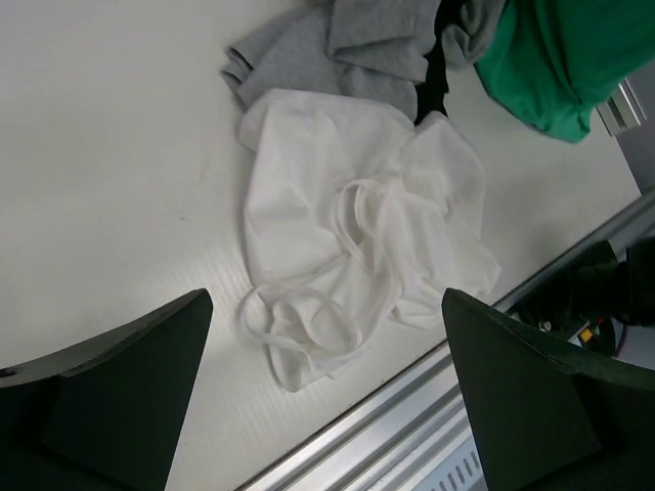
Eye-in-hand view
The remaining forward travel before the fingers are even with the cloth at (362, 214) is 170 mm.
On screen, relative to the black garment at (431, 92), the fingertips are lower.
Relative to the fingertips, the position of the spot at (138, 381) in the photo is lower.
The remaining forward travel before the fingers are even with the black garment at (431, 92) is 311 mm.
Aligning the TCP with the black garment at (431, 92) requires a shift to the right.
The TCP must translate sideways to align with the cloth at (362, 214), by 31 mm right.
